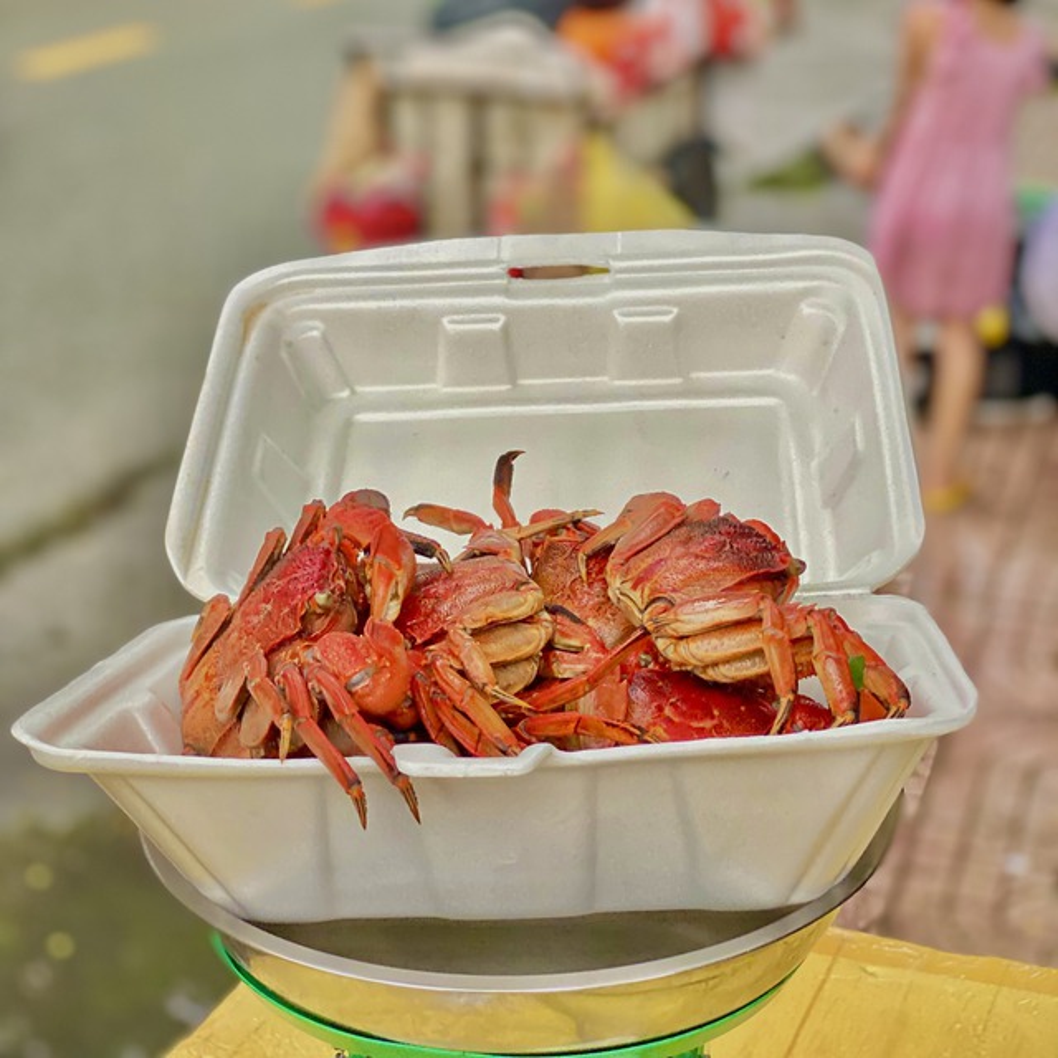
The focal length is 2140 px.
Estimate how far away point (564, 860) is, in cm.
51.2
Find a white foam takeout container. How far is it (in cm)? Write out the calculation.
Location: (589, 437)
Edges: (113, 794), (893, 377)
Size in pixels = sqrt((893 - 113)**2 + (794 - 377)**2) = 884 px
True size ~ 26.0 cm
Depth = focal length * true size / size in pixels = 2140 * 26.0 / 884 = 62.9 cm
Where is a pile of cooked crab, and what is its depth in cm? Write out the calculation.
Location: (516, 635)
Edges: (194, 645), (853, 630)
Size in pixels = sqrt((853 - 194)**2 + (645 - 630)**2) = 659 px
True size ~ 16.8 cm
Depth = focal length * true size / size in pixels = 2140 * 16.8 / 659 = 54.6 cm
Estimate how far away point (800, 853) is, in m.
0.518
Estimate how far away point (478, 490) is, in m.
0.661
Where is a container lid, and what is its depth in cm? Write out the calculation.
Location: (562, 390)
Edges: (199, 404), (900, 384)
Size in pixels = sqrt((900 - 199)**2 + (404 - 384)**2) = 701 px
True size ~ 21.5 cm
Depth = focal length * true size / size in pixels = 2140 * 21.5 / 701 = 65.6 cm
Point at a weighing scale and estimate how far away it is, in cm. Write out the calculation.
Location: (528, 974)
Edges: (243, 981), (805, 954)
Size in pixels = sqrt((805 - 243)**2 + (981 - 954)**2) = 563 px
True size ~ 13.8 cm
Depth = focal length * true size / size in pixels = 2140 * 13.8 / 563 = 52.5 cm
